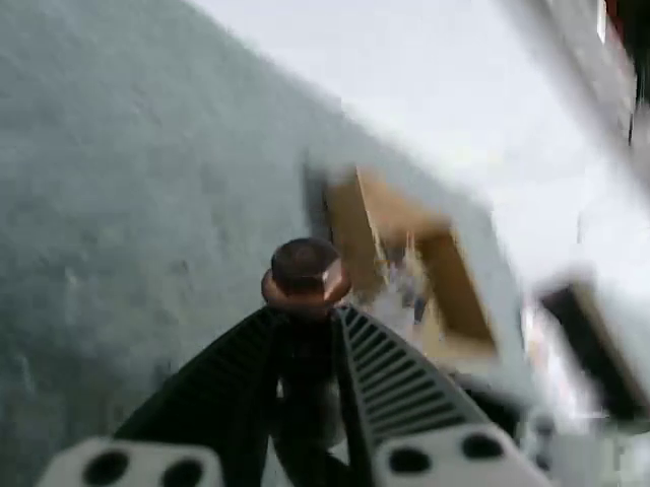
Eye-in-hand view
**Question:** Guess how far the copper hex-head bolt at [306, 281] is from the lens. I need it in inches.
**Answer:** The depth is 4.5 inches.

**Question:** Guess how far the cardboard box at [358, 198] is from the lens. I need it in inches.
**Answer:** The depth is 15.0 inches.

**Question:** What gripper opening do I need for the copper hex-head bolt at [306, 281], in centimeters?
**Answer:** It measures about 2.2 centimeters.

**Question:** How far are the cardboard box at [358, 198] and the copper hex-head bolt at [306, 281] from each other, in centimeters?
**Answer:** roughly 27.2 centimeters

